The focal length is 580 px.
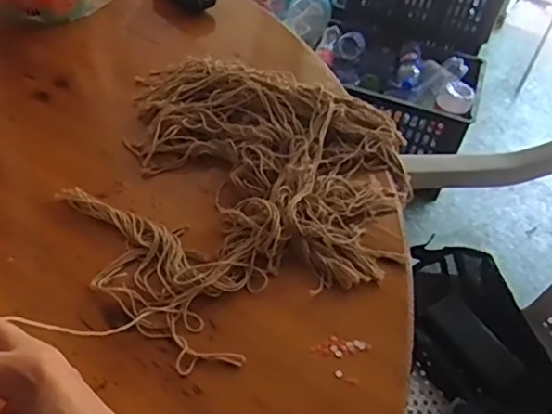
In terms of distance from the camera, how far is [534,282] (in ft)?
5.175

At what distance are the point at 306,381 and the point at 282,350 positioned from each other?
3.1cm

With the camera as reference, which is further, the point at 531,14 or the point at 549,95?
the point at 531,14

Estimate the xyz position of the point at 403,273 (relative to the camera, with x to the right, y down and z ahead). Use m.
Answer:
(0.112, 0.059, 0.524)

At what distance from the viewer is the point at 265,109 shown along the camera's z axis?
61.6 centimetres

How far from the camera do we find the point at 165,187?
563 millimetres

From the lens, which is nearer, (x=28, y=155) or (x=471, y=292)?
(x=28, y=155)

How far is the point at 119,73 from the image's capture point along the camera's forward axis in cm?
80.7

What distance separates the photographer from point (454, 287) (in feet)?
3.219

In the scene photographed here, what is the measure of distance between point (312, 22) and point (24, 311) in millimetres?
1510

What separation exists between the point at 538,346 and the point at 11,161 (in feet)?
2.648

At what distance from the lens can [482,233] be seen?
5.360ft

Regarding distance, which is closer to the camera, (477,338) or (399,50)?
(477,338)

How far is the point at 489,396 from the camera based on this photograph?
34.47 inches

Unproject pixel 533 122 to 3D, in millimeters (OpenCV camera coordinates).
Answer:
(860, -281, 2027)

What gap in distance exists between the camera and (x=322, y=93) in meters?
0.631

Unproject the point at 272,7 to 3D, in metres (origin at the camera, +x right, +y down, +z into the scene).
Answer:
(-0.015, -0.637, 1.864)

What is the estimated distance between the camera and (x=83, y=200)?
524 mm

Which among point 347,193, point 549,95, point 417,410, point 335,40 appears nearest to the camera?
point 347,193

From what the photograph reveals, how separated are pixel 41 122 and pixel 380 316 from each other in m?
0.406

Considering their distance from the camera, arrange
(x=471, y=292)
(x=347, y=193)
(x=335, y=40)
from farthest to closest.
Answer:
(x=335, y=40)
(x=471, y=292)
(x=347, y=193)

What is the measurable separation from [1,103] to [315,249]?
39.7 cm

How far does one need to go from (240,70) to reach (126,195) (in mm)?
215
